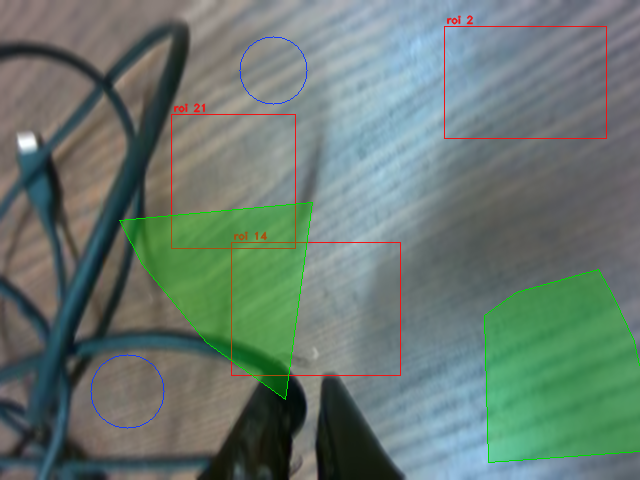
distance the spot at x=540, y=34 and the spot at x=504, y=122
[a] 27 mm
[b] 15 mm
[a] 27 mm
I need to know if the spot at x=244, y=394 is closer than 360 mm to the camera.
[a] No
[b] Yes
[b] Yes
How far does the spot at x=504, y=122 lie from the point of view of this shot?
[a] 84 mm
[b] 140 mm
[b] 140 mm
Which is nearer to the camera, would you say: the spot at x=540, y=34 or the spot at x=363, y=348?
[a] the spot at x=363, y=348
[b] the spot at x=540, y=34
[b] the spot at x=540, y=34
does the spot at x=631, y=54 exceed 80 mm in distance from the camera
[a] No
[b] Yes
[b] Yes
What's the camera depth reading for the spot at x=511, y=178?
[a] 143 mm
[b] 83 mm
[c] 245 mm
[a] 143 mm
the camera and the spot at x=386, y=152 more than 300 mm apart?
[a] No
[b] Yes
[a] No
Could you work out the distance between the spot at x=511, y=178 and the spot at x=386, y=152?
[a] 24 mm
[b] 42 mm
[b] 42 mm
